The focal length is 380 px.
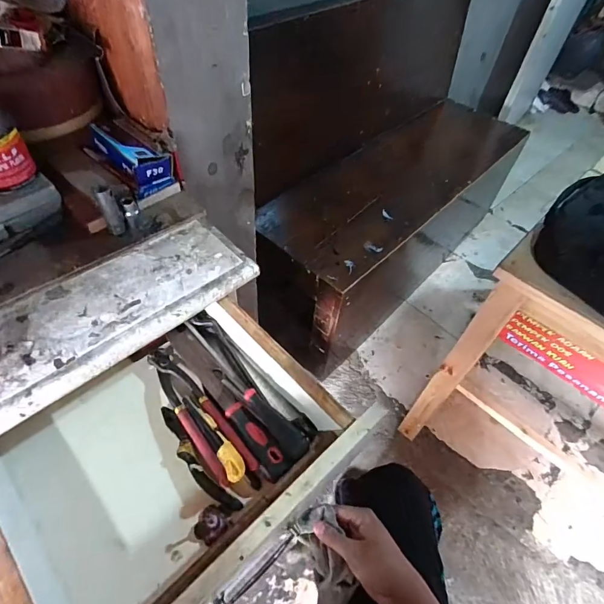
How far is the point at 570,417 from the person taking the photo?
1309 mm

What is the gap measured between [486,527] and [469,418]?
308 millimetres

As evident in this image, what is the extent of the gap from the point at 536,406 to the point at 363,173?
0.99 meters

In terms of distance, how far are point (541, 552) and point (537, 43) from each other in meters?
2.34

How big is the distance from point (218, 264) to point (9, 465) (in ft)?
1.13

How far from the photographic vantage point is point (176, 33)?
46.3cm

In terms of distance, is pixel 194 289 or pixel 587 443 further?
pixel 587 443

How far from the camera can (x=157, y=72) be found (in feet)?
1.57

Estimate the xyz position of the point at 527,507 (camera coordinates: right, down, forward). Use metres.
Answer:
(0.657, 0.599, 1.118)

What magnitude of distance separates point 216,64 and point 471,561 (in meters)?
1.27

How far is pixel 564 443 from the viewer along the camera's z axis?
1.24 m

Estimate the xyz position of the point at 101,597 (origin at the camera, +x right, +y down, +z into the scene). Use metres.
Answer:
(-0.210, 0.309, 0.402)

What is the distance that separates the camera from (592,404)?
1.24 metres

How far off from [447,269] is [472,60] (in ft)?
3.67

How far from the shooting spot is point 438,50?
4.821 ft

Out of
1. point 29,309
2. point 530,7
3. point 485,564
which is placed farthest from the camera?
point 530,7

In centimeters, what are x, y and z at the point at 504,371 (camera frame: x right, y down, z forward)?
(74.5, 25.4, 141.2)

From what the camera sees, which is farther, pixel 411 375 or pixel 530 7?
pixel 530 7

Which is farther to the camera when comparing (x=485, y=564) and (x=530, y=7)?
(x=530, y=7)

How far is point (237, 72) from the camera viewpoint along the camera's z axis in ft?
1.80

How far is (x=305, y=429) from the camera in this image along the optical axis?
19.10 inches

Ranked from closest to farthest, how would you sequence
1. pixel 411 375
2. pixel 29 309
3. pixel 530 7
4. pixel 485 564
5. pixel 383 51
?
1. pixel 29 309
2. pixel 485 564
3. pixel 383 51
4. pixel 411 375
5. pixel 530 7

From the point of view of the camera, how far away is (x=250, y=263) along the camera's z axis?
0.52m
